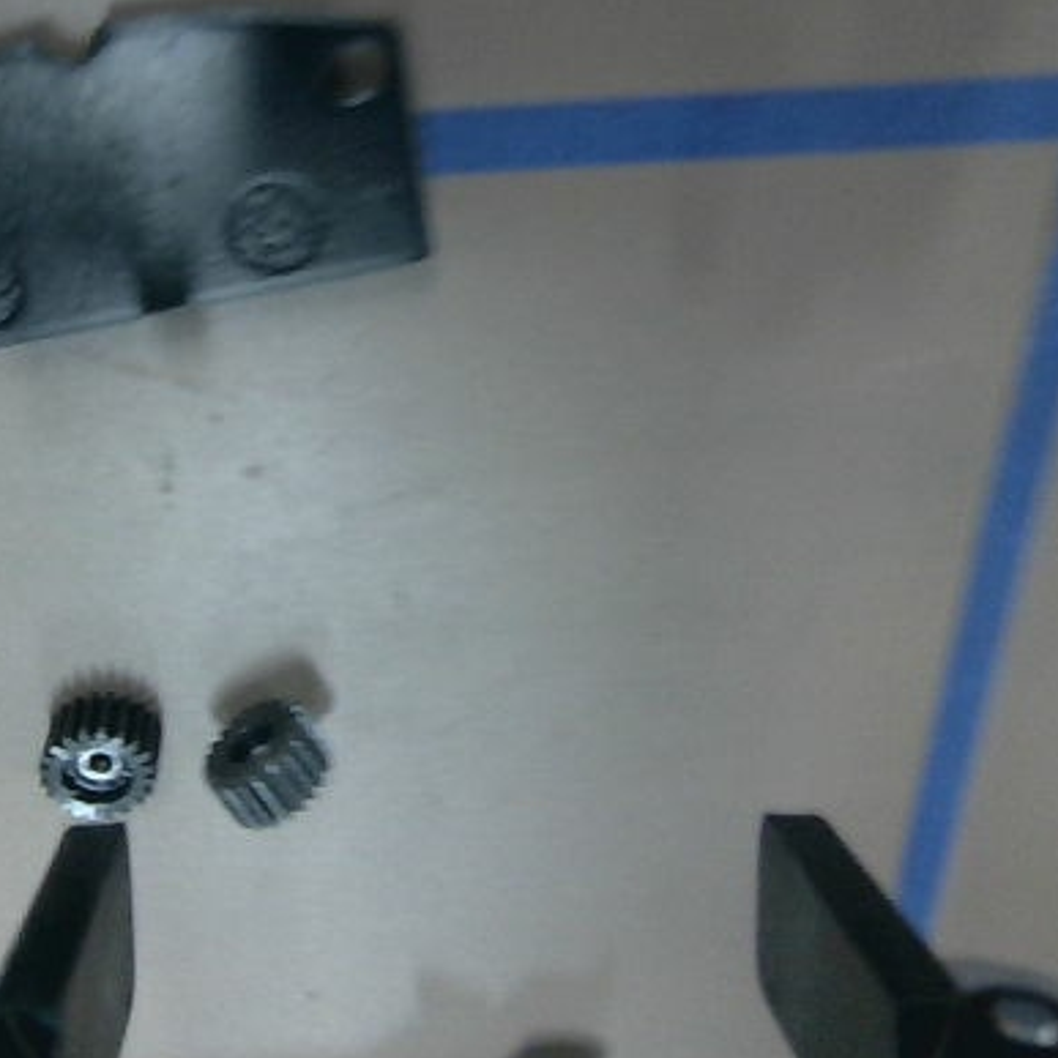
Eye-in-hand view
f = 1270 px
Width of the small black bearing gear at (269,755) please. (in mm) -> 20 mm
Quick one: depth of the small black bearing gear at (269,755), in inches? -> 9.0 in
